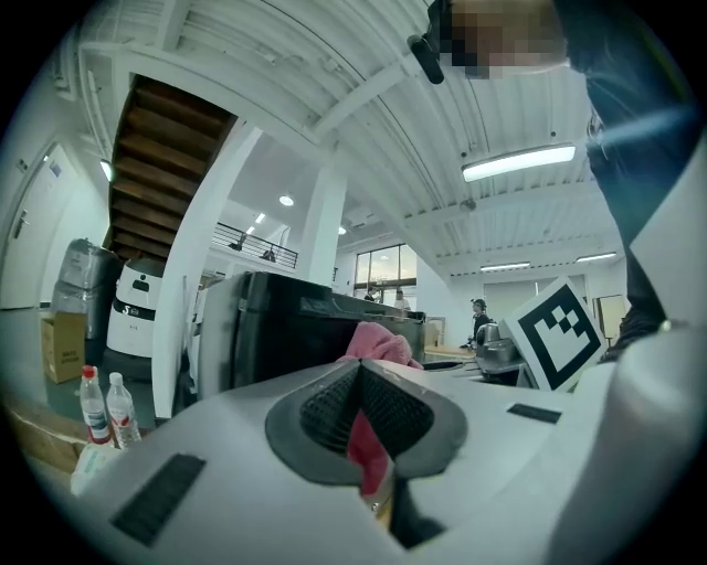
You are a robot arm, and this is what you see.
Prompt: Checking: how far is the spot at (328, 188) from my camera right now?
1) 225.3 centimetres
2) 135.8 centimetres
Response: 2) 135.8 centimetres

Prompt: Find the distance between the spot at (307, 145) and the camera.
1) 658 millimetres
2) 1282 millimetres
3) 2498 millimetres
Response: 2) 1282 millimetres

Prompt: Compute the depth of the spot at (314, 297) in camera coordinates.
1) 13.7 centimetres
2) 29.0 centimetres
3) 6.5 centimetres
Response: 1) 13.7 centimetres

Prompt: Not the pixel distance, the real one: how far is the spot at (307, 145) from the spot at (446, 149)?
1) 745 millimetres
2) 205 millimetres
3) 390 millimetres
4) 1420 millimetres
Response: 4) 1420 millimetres

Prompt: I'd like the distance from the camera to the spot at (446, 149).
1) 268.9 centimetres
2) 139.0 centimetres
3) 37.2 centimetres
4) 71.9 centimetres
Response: 2) 139.0 centimetres

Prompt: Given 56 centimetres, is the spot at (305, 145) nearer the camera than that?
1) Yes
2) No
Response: 2) No

